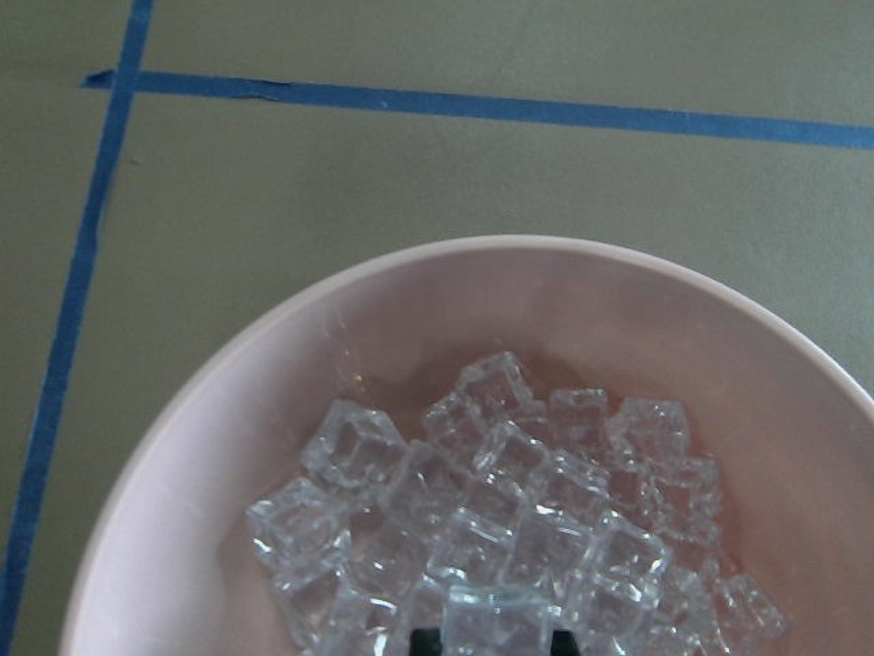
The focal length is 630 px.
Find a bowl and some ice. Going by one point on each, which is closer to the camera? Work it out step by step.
Bowl: at (596, 315), depth ≈ 17.9 cm
Ice: at (474, 607), depth ≈ 15.6 cm
Compare the depths: 15.6 < 17.9
Answer: ice
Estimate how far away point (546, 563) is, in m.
0.185
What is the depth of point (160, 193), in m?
0.264
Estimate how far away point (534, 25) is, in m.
0.277
